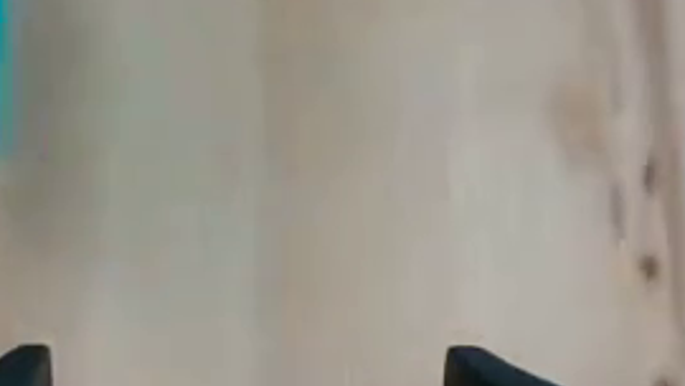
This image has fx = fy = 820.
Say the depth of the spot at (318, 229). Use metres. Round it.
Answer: About 0.20m from the camera.
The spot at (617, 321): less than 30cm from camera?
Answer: Yes.
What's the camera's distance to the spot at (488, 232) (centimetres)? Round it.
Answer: Close to 20cm.
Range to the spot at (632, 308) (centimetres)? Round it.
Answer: Looks like 19cm.
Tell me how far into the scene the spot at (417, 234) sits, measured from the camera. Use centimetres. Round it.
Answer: 20cm.
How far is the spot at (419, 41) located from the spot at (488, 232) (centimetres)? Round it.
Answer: My estimate is 5cm.
